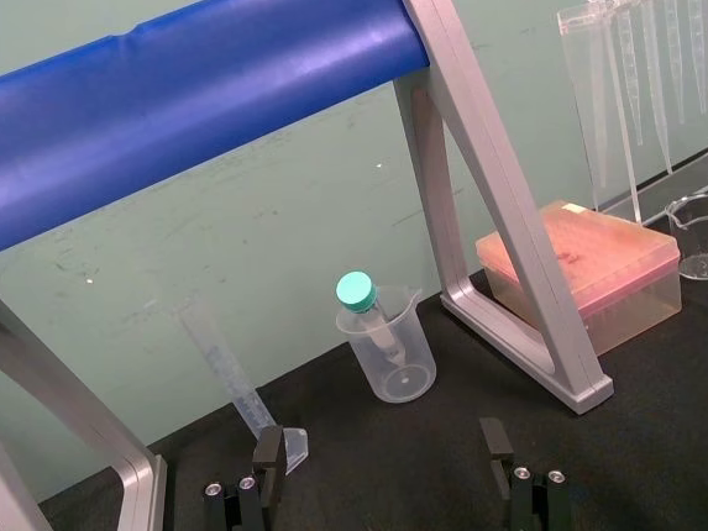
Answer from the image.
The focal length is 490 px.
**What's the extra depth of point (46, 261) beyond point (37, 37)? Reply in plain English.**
Along the optical axis, point (46, 261) is offset behind point (37, 37) by 3.4 in.

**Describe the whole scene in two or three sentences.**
A black work surface sits against a pale green wall, with a grey frame supporting a blue roll above it. On the surface are clear lab containers, including a beaker with a teal-capped bottle inside, a graduated cylinder and a translucent box with a pinkish lid. Black gripper fingers reach in from the bottom edge, and clear pipette-like tubes hang at the upper right.

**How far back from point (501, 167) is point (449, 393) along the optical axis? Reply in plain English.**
Measured from the camera, point (449, 393) sits behind point (501, 167) by 3.7 in.

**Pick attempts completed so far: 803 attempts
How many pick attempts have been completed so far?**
803 pick attempts have been completed so far.

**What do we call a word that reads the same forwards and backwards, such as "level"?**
A palindrome

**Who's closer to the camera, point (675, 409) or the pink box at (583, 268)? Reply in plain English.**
Of point (675, 409) and the pink box at (583, 268), the one in front from the camera's view is point (675, 409).

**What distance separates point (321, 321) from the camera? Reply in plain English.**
The camera's distance to point (321, 321) comes out to 29.1 in.

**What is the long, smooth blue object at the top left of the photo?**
It is a blue roll or cylinder held up by a grey frame.

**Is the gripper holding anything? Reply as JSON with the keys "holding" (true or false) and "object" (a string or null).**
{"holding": false, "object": null}

